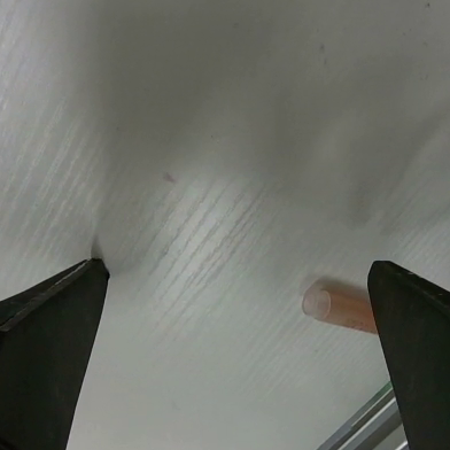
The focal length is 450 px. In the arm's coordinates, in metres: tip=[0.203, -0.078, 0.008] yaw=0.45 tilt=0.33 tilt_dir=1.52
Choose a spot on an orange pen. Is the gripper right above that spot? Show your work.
Orange pen: at (341, 303)
Going straight down, the gripper lands at: (231, 257)
Offset right in the image ≈ 0.041 m
Offset up in the image ≈ -0.024 m
Image right, in the arm's axes = (cos(yaw), sin(yaw)) = (cos(0.45), sin(0.45)) = (0.900, 0.435)
Image up, in the arm's axes = (-sin(yaw), cos(yaw)) = (-0.435, 0.900)
Move = offset right * image right + offset up * image up = 0.041 * (0.900, 0.435) + (-0.024) * (-0.435, 0.900) = (0.047, -0.004) m
Target = tip + move = (0.203, -0.078) + (0.047, -0.004) = (0.250, -0.082) m
Distance to move = sqrt(0.047^2 + (-0.004)^2) = 0.047 m
Lined up (within 0.02 m)? 0.047 >= 0.02, so no
